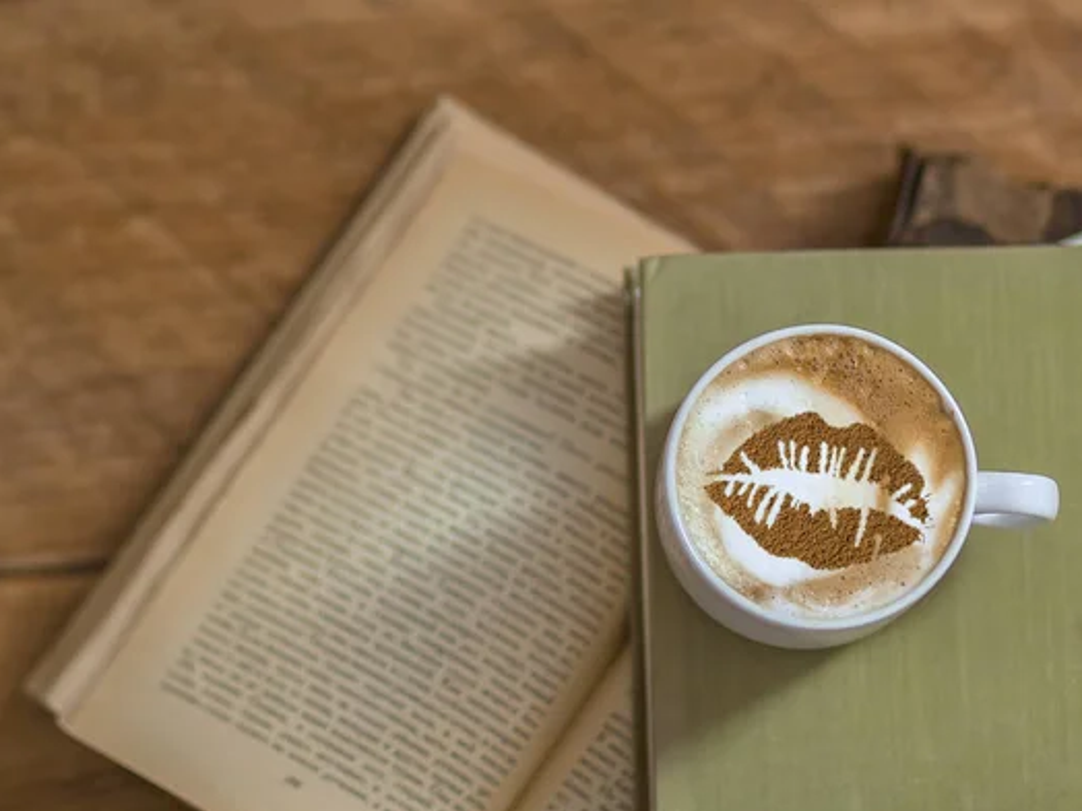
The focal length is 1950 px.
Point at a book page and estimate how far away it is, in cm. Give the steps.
Location: (281, 376)
Opposite edges: (27, 686), (504, 135)
Size in pixels = √((504 - 27)² + (686 - 135)²) = 729 px
Actual size ≈ 22.8 cm
Depth = focal length · actual size / size in pixels = 1950 · 22.8 / 729 = 61.0 cm
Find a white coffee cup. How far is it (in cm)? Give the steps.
Location: (841, 630)
Opposite edges: (667, 552), (1047, 477)
Size in pixels = √((1047 - 667)² + (552 - 477)²) = 387 px
Actual size ≈ 9.2 cm
Depth = focal length · actual size / size in pixels = 1950 · 9.2 / 387 = 46.4 cm
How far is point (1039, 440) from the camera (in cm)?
49.9
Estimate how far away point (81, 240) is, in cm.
62.2
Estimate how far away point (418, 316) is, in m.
0.617
